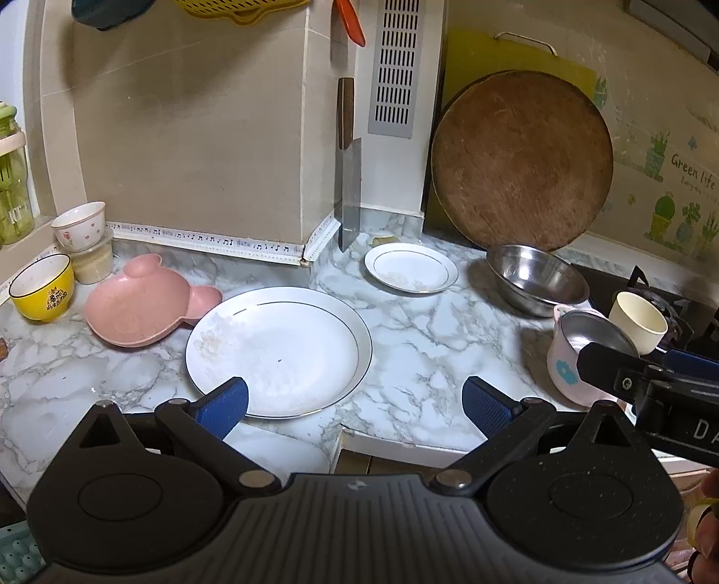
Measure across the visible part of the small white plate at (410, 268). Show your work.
Real size ≈ 15.6 cm
Edges: (364, 263), (458, 274)
Apparent size = √((458 - 364)² + (274 - 263)²) = 95 px
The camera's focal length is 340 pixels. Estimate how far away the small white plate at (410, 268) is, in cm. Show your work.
Distance from the camera = focal length × real size / apparent size = 340 × 15.6 / 95 = 55.8 cm
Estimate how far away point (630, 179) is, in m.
0.562
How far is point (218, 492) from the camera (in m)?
0.053
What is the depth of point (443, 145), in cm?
52.0
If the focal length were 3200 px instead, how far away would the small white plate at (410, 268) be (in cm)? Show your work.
Distance from the camera = focal length × real size / apparent size = 3200 × 15.6 / 95 = 525.5 cm
